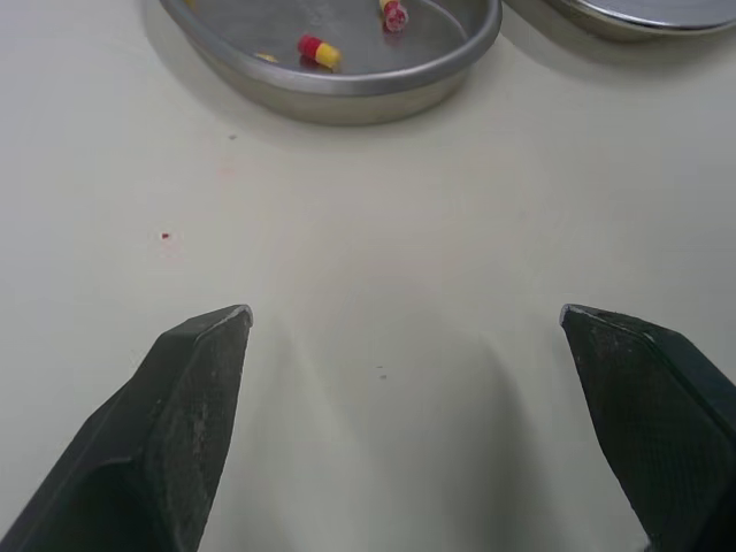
> How far away from the viewer does the surface at (257, 413) sit? Answer in a sentence.
The z-distance from the camera to the surface at (257, 413) is 10.7 centimeters.
> Pick the nearer of the surface at (232, 201) and the surface at (321, 520). Answer in a sentence.
Depth-wise, of the surface at (232, 201) and the surface at (321, 520), the nearer is the surface at (321, 520).
> How far does the camera sit from the surface at (338, 22)? Answer in a sentence.
From the lens, the surface at (338, 22) is about 17.2 centimeters away.
> For this image, determine the depth of the surface at (299, 97). Answer in a sentence.
In this image, the depth of the surface at (299, 97) is roughly 14.2 centimeters.
